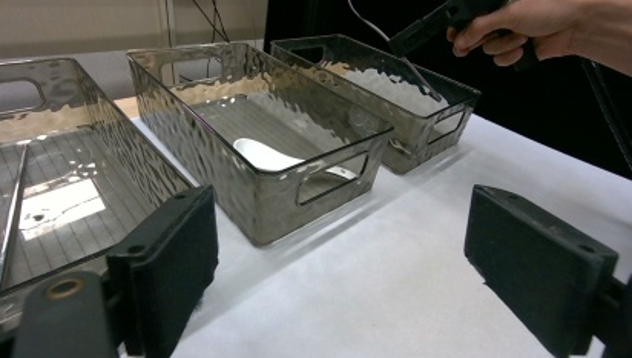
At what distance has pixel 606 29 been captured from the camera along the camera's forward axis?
29.2 cm

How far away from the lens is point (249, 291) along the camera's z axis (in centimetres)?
24.1

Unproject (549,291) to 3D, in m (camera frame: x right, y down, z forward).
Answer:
(0.049, 0.023, 0.069)

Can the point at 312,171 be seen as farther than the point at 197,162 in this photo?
No

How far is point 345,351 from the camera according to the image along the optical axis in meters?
0.217

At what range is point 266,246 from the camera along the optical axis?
27.6cm

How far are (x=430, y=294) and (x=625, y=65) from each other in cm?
27.0

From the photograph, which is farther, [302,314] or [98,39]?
[98,39]

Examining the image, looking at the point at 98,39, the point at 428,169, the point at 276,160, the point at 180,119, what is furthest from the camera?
the point at 98,39

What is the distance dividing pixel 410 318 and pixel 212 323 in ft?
0.458

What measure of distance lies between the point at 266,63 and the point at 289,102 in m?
0.062

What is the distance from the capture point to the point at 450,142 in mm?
450

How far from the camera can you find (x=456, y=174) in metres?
0.410

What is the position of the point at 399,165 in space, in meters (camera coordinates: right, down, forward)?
(0.097, -0.016, 0.385)

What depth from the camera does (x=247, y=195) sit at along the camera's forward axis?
25.0cm

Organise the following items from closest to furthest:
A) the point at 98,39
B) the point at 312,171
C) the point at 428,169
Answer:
the point at 312,171 → the point at 428,169 → the point at 98,39

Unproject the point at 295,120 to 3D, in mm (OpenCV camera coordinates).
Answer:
(-26, -74, 426)

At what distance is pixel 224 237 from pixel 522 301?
0.237 meters

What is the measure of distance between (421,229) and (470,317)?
91mm

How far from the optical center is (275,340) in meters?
0.215

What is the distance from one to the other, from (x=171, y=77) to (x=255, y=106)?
0.372ft

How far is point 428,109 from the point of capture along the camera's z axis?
1.614 feet

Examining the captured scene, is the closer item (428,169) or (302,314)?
(302,314)
